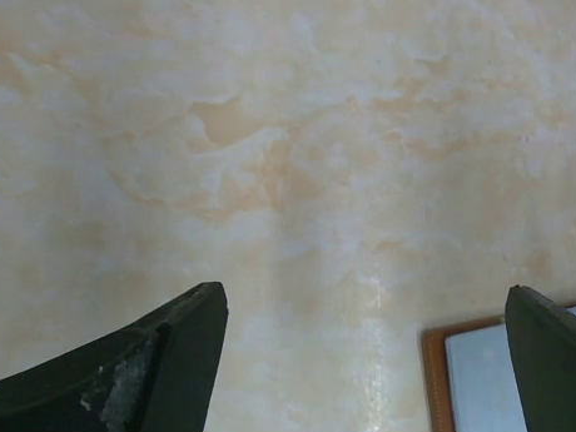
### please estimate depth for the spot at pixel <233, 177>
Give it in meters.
The camera is 0.321m from the spot at pixel <233, 177>.

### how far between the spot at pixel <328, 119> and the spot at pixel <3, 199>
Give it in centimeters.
About 18.1cm.

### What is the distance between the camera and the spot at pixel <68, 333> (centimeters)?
Close to 29.2cm.

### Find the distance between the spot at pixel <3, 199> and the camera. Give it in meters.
About 0.293m.

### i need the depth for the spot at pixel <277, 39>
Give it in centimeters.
The depth is 33.6cm.

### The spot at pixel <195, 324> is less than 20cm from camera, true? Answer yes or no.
Yes

